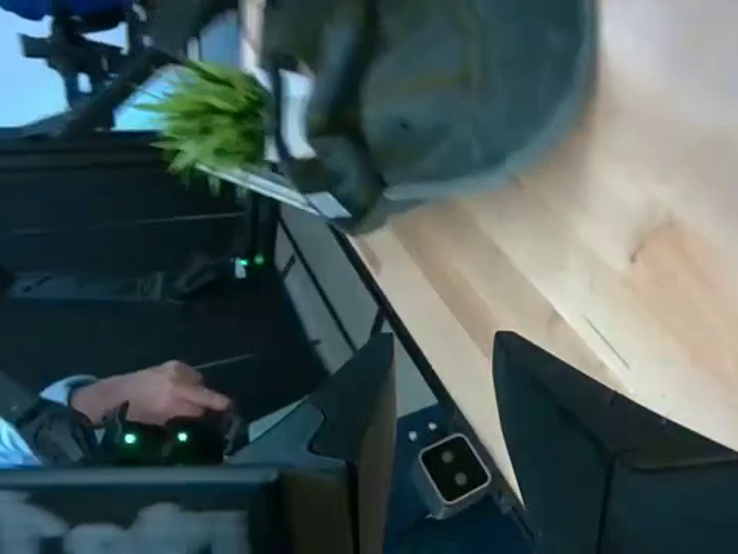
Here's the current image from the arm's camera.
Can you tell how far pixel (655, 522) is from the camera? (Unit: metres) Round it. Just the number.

0.05

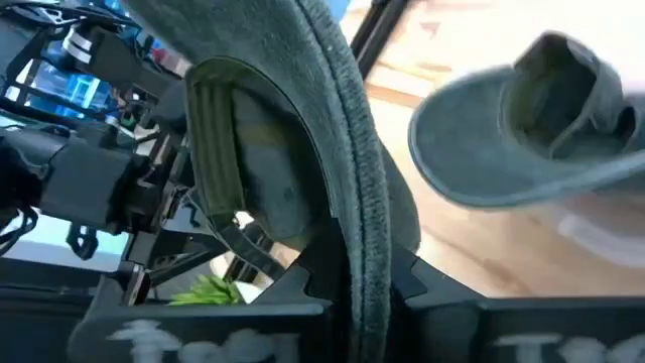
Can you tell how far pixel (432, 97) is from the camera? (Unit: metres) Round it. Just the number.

0.26

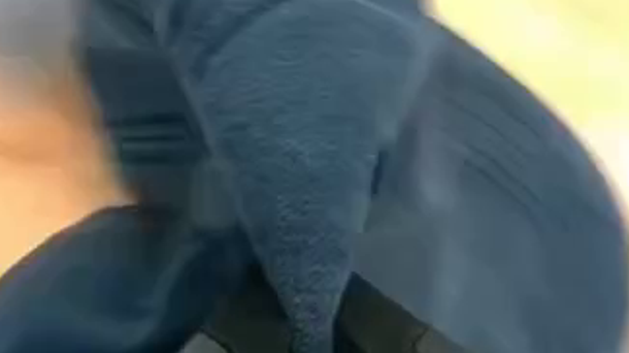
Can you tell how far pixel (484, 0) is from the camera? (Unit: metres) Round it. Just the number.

0.26

